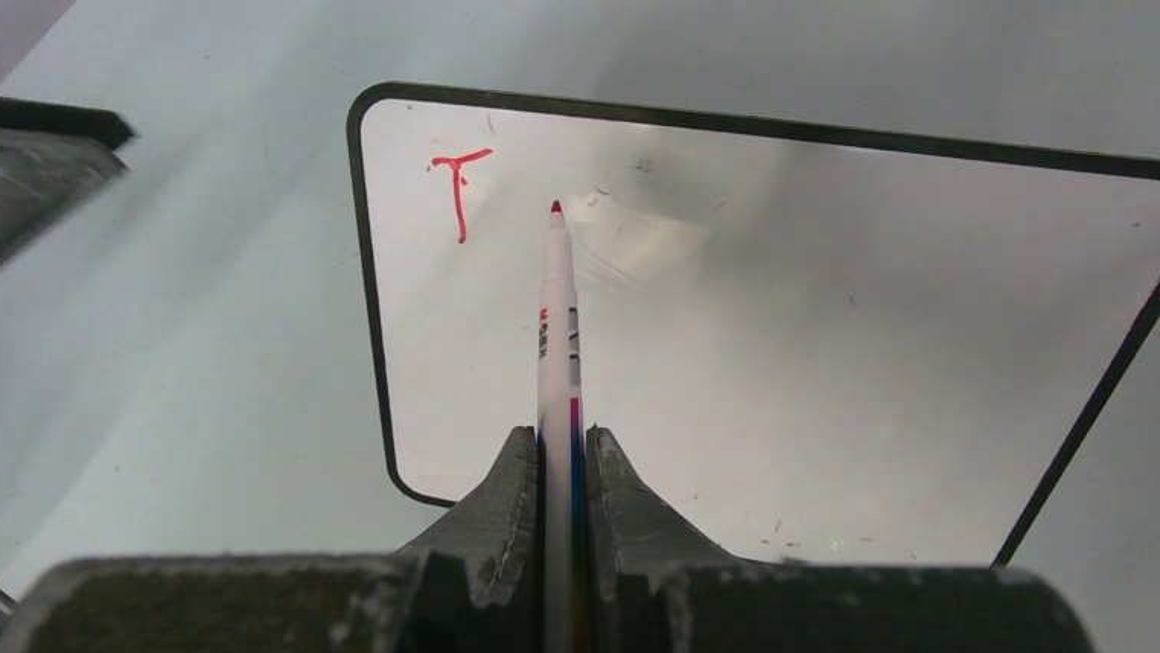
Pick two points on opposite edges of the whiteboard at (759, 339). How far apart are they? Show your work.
True size: about 29.6 cm
Edges: (375, 299), (1114, 377)
Size in the image = sqrt((1114 - 375)^2 + (377 - 299)^2) = 743 px
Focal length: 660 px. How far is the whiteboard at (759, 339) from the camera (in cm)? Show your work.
Distance = focal length * true size / size in the image = 660 * 29.6 / 743 = 26.3 cm
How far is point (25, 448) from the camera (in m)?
0.408
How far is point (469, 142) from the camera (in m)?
0.245
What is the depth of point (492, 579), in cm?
6.9
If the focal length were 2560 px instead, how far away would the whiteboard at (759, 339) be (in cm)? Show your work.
Distance = focal length * true size / size in the image = 2560 * 29.6 / 743 = 102.0 cm
